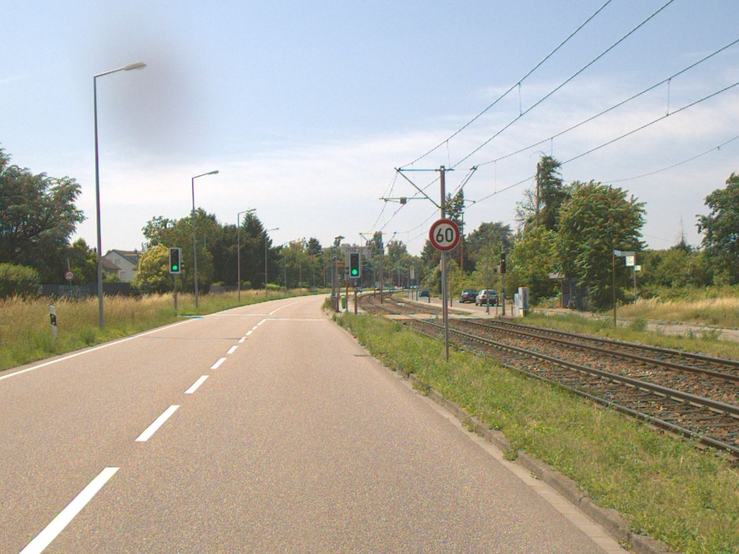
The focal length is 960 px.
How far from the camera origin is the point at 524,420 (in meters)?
9.81

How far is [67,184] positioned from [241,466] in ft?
231

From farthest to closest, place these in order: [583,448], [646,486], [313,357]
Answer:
1. [313,357]
2. [583,448]
3. [646,486]

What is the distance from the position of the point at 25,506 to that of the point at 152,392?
7355 millimetres

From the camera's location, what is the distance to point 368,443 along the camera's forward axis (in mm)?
9304

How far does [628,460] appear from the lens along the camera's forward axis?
7965mm

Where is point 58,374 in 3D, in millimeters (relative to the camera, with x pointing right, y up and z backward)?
(-5416, -1626, -16540)

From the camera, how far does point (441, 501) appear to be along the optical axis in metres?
6.82

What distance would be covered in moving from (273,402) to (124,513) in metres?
6.36

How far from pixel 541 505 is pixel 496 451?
228 cm

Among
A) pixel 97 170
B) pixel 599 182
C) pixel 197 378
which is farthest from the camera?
pixel 599 182

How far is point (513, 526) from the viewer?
20.1 feet

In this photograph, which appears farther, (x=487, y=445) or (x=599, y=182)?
(x=599, y=182)

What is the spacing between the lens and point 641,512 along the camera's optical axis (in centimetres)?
608

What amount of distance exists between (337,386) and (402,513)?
27.4ft

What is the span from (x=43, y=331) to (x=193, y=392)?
1071 cm

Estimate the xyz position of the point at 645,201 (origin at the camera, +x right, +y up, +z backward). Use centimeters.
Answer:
(1775, 465, -6321)

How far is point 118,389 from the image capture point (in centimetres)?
1421

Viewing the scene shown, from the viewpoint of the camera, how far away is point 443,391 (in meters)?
13.4

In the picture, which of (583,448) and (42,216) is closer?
(583,448)

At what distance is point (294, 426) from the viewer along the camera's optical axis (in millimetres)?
10406

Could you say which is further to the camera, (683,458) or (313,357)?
(313,357)

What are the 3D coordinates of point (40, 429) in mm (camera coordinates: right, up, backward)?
(-3462, -1535, -9969)
